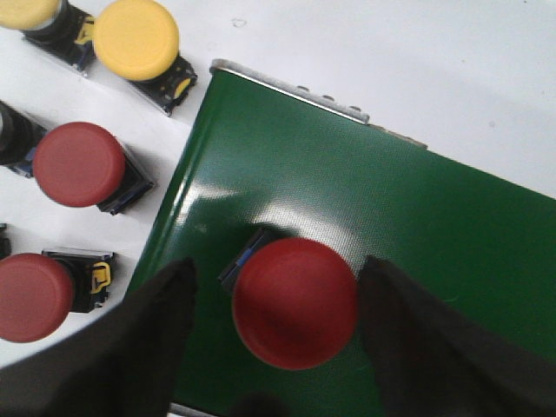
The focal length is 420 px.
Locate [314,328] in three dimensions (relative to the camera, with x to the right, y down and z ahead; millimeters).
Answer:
(10, 37, 113)

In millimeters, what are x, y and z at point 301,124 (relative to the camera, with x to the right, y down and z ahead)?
(11, -31, 204)

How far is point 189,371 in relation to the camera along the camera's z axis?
7.59 inches

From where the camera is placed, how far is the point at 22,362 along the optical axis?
0.223 ft

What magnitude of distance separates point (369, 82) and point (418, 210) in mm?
109

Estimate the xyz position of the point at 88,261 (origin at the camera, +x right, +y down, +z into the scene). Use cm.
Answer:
(-10.0, 3.8, 22.5)

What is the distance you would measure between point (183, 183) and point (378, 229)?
95 millimetres

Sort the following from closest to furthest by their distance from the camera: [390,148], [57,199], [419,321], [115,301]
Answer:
[419,321], [57,199], [390,148], [115,301]

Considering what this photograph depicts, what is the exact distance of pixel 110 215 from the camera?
261 millimetres

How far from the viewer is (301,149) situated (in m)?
0.204

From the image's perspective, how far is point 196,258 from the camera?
0.197 meters

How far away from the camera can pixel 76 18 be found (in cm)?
22.8

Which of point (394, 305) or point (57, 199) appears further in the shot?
point (57, 199)

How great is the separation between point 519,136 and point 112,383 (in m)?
0.295

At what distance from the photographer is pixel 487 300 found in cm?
20.9

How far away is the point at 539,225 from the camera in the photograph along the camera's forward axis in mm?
213

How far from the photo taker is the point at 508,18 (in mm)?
294

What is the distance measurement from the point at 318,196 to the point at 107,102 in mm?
150

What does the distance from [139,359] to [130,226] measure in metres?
0.189

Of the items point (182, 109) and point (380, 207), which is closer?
point (380, 207)

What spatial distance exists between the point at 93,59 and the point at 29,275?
13.9 centimetres

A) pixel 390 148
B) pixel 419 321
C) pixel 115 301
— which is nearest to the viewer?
pixel 419 321

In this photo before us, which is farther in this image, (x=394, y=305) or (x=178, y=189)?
(x=178, y=189)
